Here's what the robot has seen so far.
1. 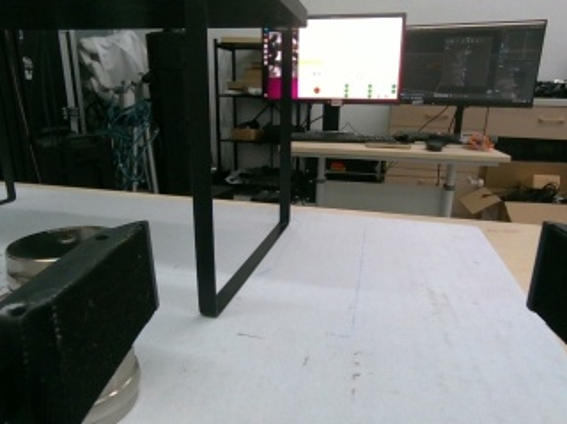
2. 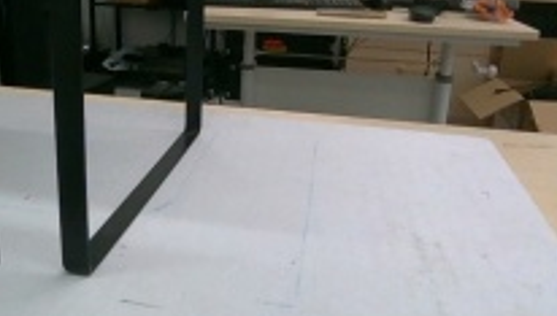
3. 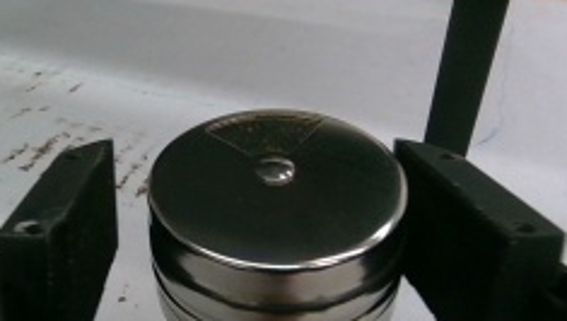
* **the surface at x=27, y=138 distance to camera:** 23 cm
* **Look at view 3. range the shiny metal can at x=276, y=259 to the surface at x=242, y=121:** 3 cm
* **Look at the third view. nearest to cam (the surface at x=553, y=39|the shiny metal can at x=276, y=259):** The shiny metal can at x=276, y=259
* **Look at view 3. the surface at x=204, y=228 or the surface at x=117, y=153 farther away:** The surface at x=117, y=153
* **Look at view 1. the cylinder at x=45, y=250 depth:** 15 cm
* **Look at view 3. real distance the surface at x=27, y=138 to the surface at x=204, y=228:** 19 cm
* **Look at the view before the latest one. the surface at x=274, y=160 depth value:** 38 cm
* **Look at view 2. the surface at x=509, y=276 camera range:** 27 cm
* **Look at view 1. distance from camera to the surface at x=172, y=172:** 255 cm
